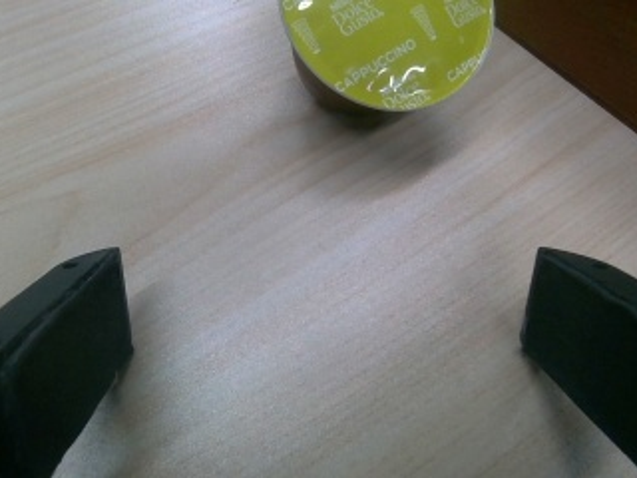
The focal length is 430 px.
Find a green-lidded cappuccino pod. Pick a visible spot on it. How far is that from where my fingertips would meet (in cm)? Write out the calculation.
Where the fingertips would meet: pixel (317, 267), depth ≈ 11.4 cm
Green-lidded cappuccino pod: pixel (391, 52), depth ≈ 10.2 cm
Ahead = object depth − fingertip depth = 10.2 − 11.4 = -1.2 cm
Right of the fingertips ≈ 1.7 cm
Down from the fingertips ≈ -5.2 cm
Total distance = √(ahead² + right² + down²) = √((-1.2)² + 1.7² + (-5.2)²) = 5.6 cm
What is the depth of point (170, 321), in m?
0.106
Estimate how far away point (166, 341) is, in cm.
10.4
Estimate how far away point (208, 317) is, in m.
0.106
